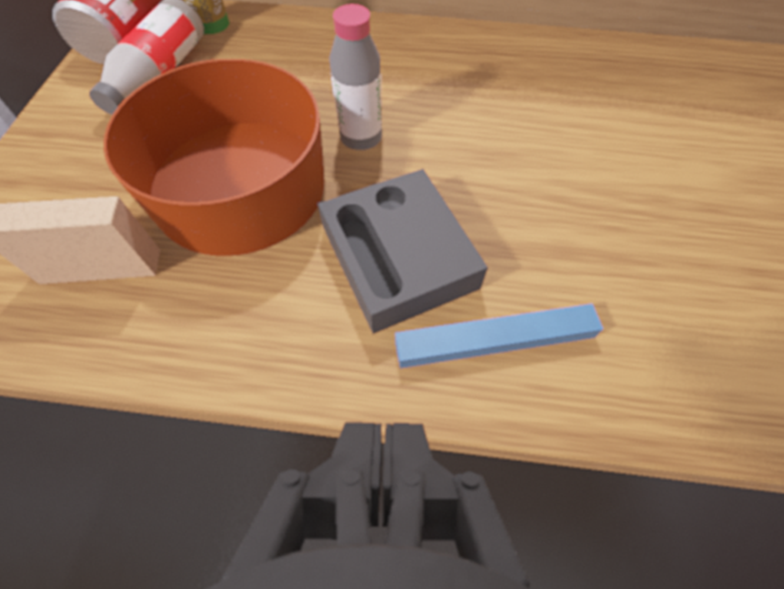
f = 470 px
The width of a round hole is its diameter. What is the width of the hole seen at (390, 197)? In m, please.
0.027 m.

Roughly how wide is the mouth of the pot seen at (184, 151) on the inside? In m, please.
0.169 m.

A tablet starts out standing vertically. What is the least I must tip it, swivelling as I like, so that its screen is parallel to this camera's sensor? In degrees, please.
62 degrees.

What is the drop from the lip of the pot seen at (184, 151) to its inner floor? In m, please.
0.070 m.

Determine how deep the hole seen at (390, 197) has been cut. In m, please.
0.012 m.

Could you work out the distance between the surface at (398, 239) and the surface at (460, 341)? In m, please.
0.095 m.

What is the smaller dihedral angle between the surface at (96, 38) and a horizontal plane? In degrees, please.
90 degrees.

